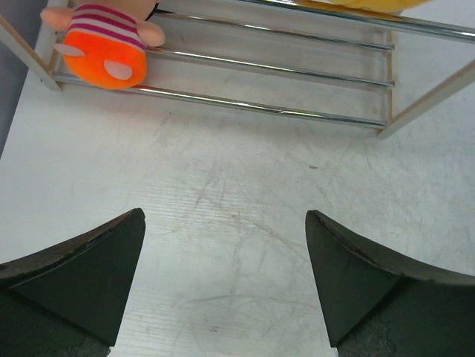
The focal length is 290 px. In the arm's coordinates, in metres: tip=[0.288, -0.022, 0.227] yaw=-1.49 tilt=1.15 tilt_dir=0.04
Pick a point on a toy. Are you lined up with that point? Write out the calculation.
Toy: at (109, 35)
Spot straight below the gripper: (217, 242)
Error right in the picture ≈ -0.121 m
Error up in the picture ≈ 0.199 m
Picture right, in the arm's axes = (cos(yaw), sin(yaw)) = (cos(-1.49), sin(-1.49)) = (0.081, -0.997)
Picture up, in the arm's axes = (-sin(yaw), cos(yaw)) = (0.997, 0.081)
Move = error right · picture right + error up · picture up = -0.121 · (0.081, -0.997) + 0.199 · (0.997, 0.081) = (0.189, 0.137) m
Target = tip + move = (0.288, -0.022) + (0.189, 0.137) = (0.477, 0.115) m
Distance to move = √(0.189² + 0.137²) = 0.233 m
Lined up (within 0.02 m)? 0.233 ≥ 0.02, so no
